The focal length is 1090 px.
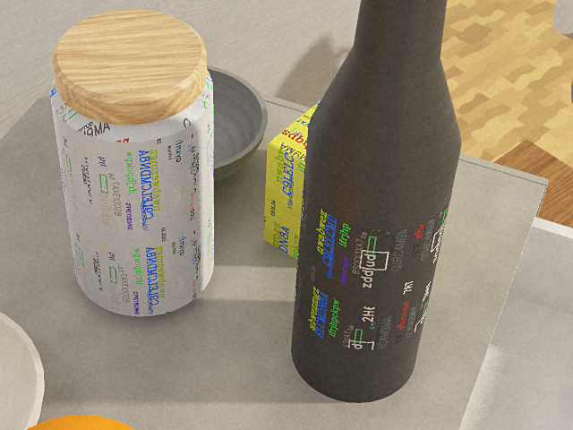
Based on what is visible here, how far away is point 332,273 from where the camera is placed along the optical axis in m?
0.448

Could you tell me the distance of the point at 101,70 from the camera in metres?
0.446

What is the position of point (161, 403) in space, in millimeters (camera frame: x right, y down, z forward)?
(-57, 86, 499)

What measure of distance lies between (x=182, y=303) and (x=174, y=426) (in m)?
0.065

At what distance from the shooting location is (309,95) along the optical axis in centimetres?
136.5

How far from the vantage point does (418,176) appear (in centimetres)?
40.6

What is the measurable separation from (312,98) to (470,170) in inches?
30.25

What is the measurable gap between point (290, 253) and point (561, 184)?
744mm

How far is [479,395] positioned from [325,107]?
0.850ft

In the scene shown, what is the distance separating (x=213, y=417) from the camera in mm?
495

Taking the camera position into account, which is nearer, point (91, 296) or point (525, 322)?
point (91, 296)

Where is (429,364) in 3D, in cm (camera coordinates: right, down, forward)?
(6.8, 7.1, 52.2)

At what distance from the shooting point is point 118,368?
1.679 ft

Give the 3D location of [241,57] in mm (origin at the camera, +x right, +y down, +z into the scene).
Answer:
(-51, -176, 1224)

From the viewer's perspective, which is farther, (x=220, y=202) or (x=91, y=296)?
(x=220, y=202)

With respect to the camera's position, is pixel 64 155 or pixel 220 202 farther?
pixel 220 202

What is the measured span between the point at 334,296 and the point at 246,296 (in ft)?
0.323

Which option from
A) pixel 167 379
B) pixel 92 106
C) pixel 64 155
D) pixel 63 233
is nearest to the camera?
pixel 92 106

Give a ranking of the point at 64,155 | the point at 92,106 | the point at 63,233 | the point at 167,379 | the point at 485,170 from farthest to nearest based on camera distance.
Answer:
the point at 485,170 → the point at 63,233 → the point at 167,379 → the point at 64,155 → the point at 92,106

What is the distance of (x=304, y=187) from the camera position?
0.441 metres

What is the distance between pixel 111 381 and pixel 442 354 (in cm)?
15.8

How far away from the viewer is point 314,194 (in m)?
0.430

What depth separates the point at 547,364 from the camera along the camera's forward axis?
0.627 meters
